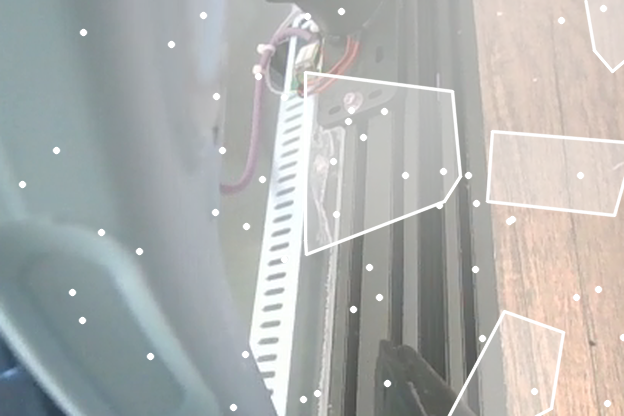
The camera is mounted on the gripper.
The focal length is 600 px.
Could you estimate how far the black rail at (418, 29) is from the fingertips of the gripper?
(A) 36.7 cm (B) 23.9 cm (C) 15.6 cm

(A) 36.7 cm

